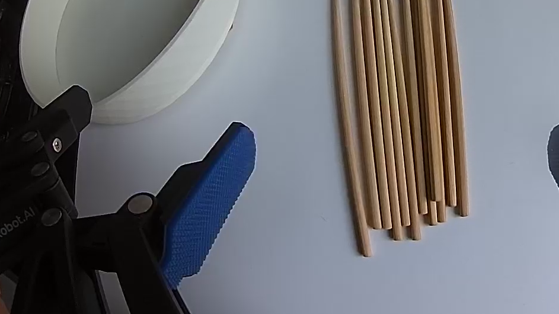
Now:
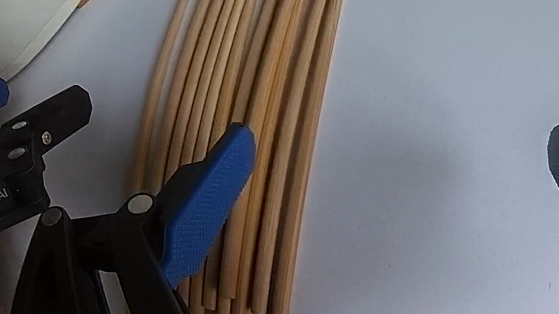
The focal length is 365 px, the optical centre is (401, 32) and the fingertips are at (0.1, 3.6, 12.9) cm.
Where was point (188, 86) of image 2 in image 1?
[373, 97]
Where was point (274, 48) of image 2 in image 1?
[425, 68]
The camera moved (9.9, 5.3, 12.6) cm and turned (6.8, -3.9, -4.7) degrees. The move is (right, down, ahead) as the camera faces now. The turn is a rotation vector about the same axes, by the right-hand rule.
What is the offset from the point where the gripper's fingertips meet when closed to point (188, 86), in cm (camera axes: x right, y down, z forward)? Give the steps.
In image 1: (373, 97)
Lens distortion: too large to triangulate
Estimated depth ~ 16.1 cm
Right of the camera ~ -10.8 cm
Down from the camera ~ 2.7 cm
Offset = (right, down, depth) - fingertips = (-10.8, 2.7, 16.1) - (0.1, 3.6, 12.9) = (-10.9, -0.9, 3.2) cm
Between the fingers? no
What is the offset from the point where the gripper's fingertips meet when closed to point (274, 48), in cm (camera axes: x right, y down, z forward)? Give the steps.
In image 1: (425, 68)
Lens distortion: small
With the camera's turn undone = (425, 68) rotated by (-6.8, 3.9, 4.7) degrees = (446, 116)
Disparity in x = 446 - 274 = 172 px
Pixels from centre = 446 - 401 = 45 px
Depth = (focal length * move right - pixels from centre * move ahead) / disparity = (365 * 9.9 - 45 * 12.6) / 172 = (3613.5 - 567) / 172 = 3046.5 / 172 = 17.7 cm
Right of the camera ~ -6.4 cm
Down from the camera ~ 0.8 cm
Offset = (right, down, depth) - fingertips = (-6.4, 0.8, 17.7) - (0.1, 3.6, 12.9) = (-6.5, -2.8, 4.8) cm
Between the fingers? no
